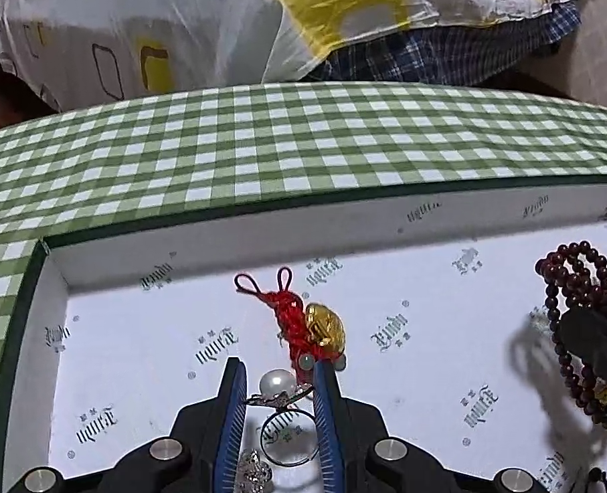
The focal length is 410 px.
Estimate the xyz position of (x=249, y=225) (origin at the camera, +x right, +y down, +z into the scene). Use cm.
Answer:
(-2.3, -0.9, 17.6)

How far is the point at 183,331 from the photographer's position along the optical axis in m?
0.17

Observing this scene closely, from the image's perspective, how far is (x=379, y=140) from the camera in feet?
0.96

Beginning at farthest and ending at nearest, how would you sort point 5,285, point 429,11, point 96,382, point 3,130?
1. point 429,11
2. point 3,130
3. point 5,285
4. point 96,382

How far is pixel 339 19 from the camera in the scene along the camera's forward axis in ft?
1.31

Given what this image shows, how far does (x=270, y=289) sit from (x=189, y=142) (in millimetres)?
170

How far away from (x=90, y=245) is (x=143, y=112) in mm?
216

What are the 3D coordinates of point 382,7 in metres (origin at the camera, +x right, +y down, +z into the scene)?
(0.099, -0.292, 0.436)

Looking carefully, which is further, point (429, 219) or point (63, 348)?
point (429, 219)

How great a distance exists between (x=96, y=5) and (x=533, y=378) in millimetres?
753

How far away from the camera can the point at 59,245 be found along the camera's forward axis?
0.16 metres

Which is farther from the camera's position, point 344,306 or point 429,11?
point 429,11

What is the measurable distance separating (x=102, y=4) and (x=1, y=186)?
0.43m

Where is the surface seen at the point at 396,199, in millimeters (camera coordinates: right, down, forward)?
(42, -22, 183)

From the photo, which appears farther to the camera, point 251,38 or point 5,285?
point 251,38

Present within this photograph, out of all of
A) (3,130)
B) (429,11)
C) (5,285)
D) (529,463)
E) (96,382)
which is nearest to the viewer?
(529,463)

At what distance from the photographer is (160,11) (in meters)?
0.44

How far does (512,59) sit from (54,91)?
1231 mm

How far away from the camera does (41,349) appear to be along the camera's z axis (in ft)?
0.47

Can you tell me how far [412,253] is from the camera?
196 millimetres

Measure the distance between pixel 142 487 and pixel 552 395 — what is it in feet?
0.52

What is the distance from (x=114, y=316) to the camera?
0.17 metres

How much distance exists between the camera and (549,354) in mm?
157
